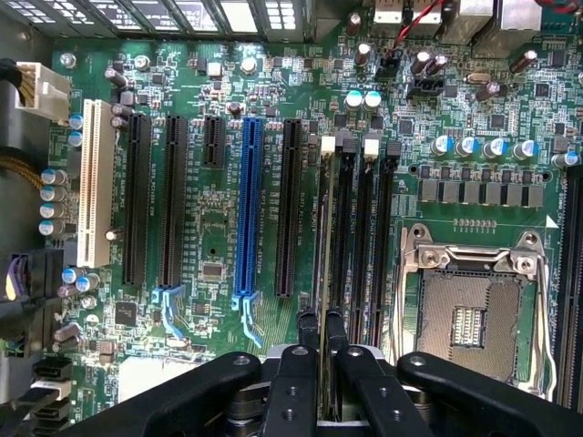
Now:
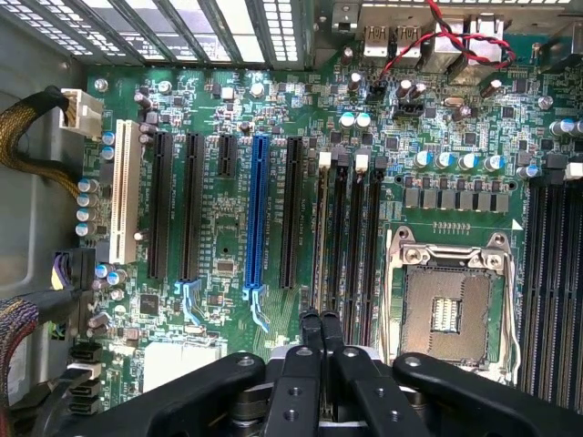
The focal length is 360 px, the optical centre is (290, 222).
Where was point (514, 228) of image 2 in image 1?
[548, 225]
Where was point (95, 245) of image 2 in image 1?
[63, 245]
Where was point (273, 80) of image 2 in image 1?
[268, 54]
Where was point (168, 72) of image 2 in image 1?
[145, 45]
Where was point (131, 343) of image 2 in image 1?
[105, 358]
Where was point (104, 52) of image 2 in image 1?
[68, 19]
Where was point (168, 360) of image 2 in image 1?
[146, 378]
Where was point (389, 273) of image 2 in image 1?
[402, 278]
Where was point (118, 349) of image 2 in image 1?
[91, 364]
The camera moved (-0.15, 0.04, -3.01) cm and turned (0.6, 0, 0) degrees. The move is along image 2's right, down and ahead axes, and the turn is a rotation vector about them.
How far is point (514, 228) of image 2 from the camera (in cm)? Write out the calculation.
In image 1: (548, 225)
Lens distortion: small
With the camera's turn undone = (548, 225) rotated by (-0.6, 0, 0) degrees = (548, 229)
Shift in x = 548 − 514 = 34 px
Pixels from centre = 548 − 290 = 258 px
Depth = (focal length × move right − pixels from centre × move ahead) ÷ shift = (360 × (-0.15) − 258 × (-3.01)) ÷ 34 = (-54 − (-776.58)) ÷ 34 = 722.58 ÷ 34 = 21.3 cm
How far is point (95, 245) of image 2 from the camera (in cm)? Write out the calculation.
In image 1: (63, 245)
Lens distortion: small
With the camera's turn undone = (63, 245) rotated by (-0.6, 0, 0) degrees = (63, 249)
Shift in x = 63 − 95 = -32 px
Pixels from centre = 63 − 290 = -227 px
Depth = (focal length × move right − pixels from centre × move ahead) ÷ shift = (360 × (-0.15) − (-227) × (-3.01)) ÷ (-32) = (-54 − 683.27) ÷ (-32) = -737.27 ÷ (-32) = 23.0 cm
